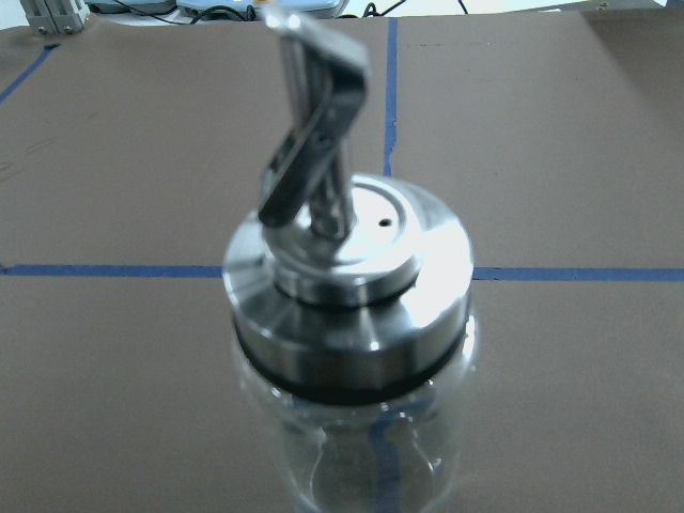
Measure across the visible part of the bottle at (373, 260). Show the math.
Actual span ≈ 5.1 cm
Edge pixels: (224, 260), (471, 260)
Span in the image = 471 - 224 = 247 px
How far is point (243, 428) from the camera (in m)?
0.25
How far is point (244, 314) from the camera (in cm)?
9.4
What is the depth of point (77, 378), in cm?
27.4
